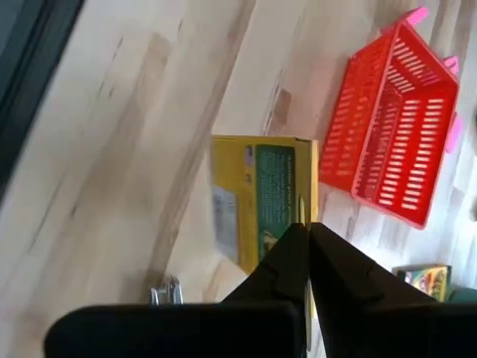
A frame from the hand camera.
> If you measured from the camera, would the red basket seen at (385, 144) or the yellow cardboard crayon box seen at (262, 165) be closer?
The yellow cardboard crayon box, by the look of it.
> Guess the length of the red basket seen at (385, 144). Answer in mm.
162 millimeters or so.
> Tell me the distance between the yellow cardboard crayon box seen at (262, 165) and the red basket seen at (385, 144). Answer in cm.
Somewhere around 23.3 centimeters.
